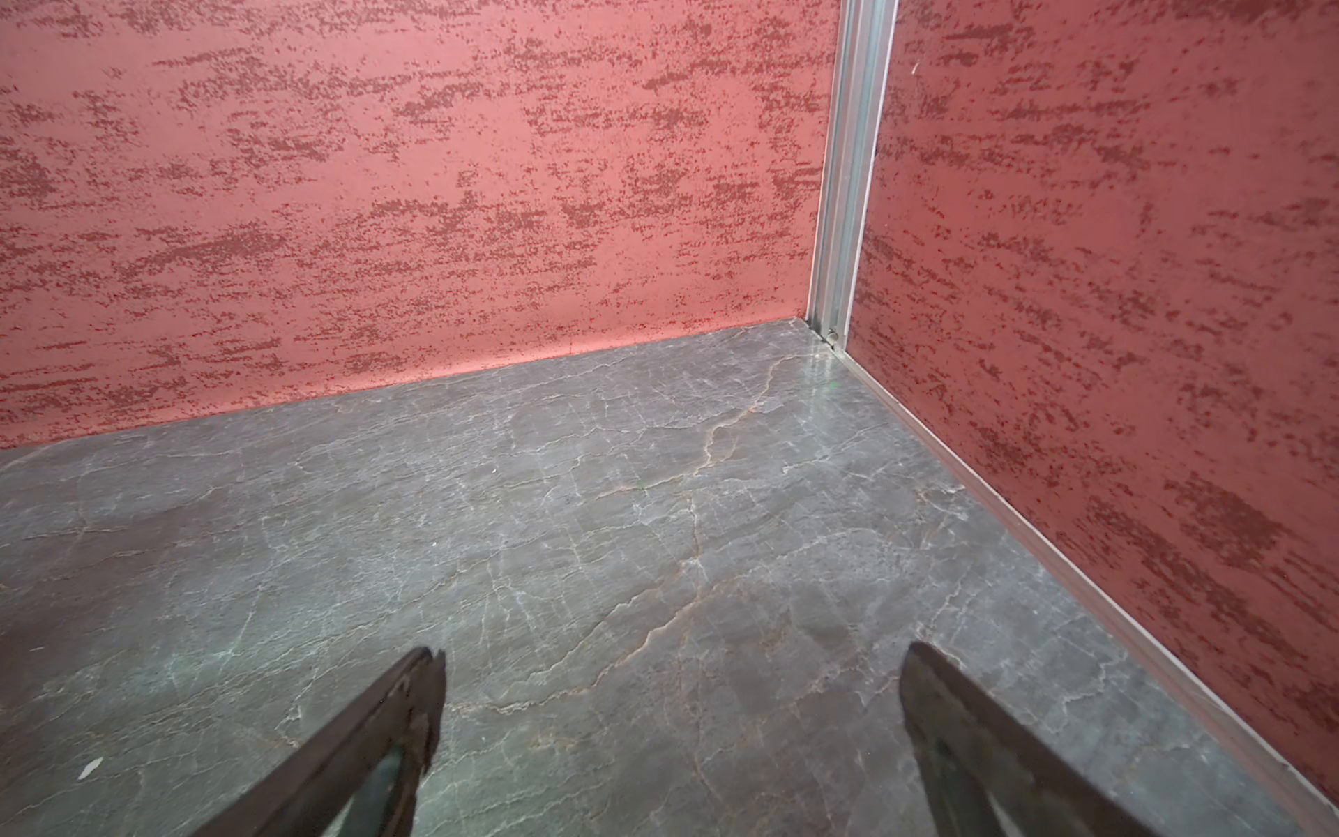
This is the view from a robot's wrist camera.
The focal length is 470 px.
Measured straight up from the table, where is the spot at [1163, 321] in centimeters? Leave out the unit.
9.8
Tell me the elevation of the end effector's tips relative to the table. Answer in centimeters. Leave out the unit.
12.0
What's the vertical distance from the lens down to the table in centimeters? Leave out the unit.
21.5
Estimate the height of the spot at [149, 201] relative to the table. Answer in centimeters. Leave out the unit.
15.8
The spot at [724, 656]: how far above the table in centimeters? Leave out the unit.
0.0
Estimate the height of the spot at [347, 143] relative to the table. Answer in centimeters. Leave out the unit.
18.0
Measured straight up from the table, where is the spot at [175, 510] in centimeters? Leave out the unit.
0.0
